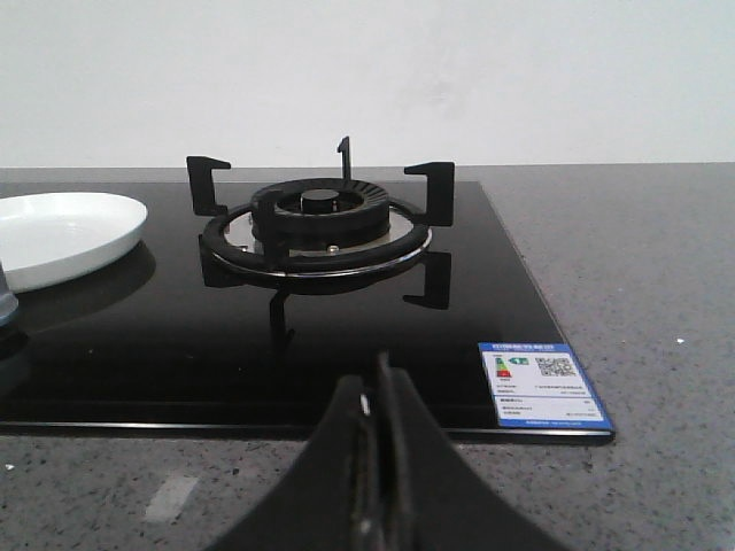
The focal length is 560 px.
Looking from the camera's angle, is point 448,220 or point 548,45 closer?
point 448,220

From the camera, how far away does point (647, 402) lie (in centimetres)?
26.3

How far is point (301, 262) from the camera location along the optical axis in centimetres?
37.6

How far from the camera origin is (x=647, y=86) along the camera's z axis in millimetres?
671

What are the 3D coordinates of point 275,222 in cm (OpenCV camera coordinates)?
(-6.3, -2.8, 40.1)

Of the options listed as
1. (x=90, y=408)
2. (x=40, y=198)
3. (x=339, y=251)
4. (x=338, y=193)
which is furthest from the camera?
(x=40, y=198)

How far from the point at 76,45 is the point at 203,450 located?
2.014ft

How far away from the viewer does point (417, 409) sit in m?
0.095

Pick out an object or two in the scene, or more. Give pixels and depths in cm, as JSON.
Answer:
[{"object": "plate", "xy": [64, 233], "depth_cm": 46.6}, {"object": "blue label", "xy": [542, 386], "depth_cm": 26.2}]

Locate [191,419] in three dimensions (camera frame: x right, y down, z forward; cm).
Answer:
(-7.6, 6.9, 24.9)

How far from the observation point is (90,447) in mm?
240

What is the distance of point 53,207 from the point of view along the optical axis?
19.59 inches

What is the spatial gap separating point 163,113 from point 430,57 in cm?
33.2

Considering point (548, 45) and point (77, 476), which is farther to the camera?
point (548, 45)

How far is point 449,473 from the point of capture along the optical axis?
76 mm

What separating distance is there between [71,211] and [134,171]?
228 millimetres

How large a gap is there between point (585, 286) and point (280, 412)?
22.8cm

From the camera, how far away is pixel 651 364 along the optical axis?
11.44 inches
